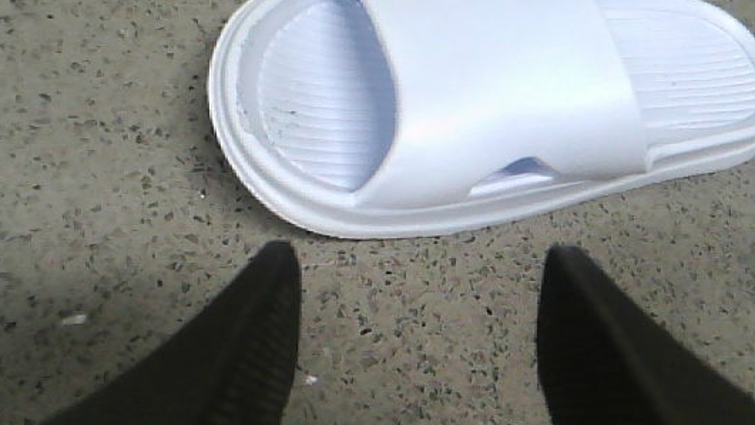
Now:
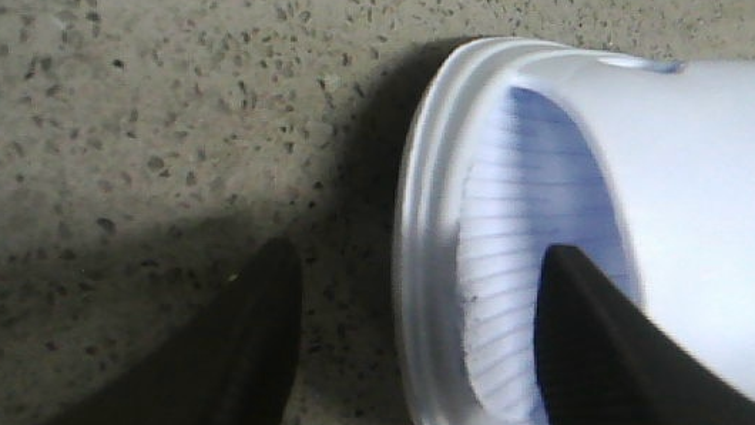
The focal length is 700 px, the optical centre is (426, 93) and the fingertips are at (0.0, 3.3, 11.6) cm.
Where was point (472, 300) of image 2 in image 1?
[288, 112]
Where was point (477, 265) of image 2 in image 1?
[298, 96]
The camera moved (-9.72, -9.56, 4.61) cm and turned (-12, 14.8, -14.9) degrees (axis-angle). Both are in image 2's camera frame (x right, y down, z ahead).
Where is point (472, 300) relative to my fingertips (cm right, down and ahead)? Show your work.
In image 1: (288, 112)
Lens distortion: small
Without the rotation = (288, 112) rotated by (12, -14.8, 14.9) degrees = (101, -107)
Parallax in y = -107 - 300 = -407 px
Pixels from centre = -107 - 93 = -200 px
Depth = (focal length * move down - pixels from centre * move ahead) / parallax = (700 * (-9.56) - (-200) * 4.61) / (-407) = (-6692 - (-922)) / (-407) = -5770 / (-407) = 14.2 cm
Right of the camera = (x - centre x) * depth / focal length = (472 - 426) * 14.2 / 700 = 0.9 cm
Down from the camera = (y - centre y) * depth / focal length = (300 - 93) * 14.2 / 700 = 4.2 cm
From the fingertips = (right, down, depth) - fingertips = (0.9, 4.2, 14.2) - (0.0, 3.3, 11.6) = (0.9, 0.9, 2.6) cm
Between the fingers? no
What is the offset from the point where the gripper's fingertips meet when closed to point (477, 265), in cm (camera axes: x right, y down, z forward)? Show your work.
In image 1: (298, 96)
Lens distortion: small
Without the rotation = (298, 96) rotated by (12, -14.8, 14.9) degrees = (117, -121)
Parallax in y = -121 - 265 = -386 px
Pixels from centre = -121 - 93 = -214 px
Depth = (focal length * move down - pixels from centre * move ahead) / parallax = (700 * (-9.56) - (-214) * 4.61) / (-386) = (-6692 - (-986.54)) / (-386) = -5705.46 / (-386) = 14.8 cm
Right of the camera = (x - centre x) * depth / focal length = (477 - 426) * 14.8 / 700 = 1.1 cm
Down from the camera = (y - centre y) * depth / focal length = (265 - 93) * 14.8 / 700 = 3.6 cm
From the fingertips = (right, down, depth) - fingertips = (1.1, 3.6, 14.8) - (0.0, 3.3, 11.6) = (1.1, 0.3, 3.2) cm
Between the fingers? no
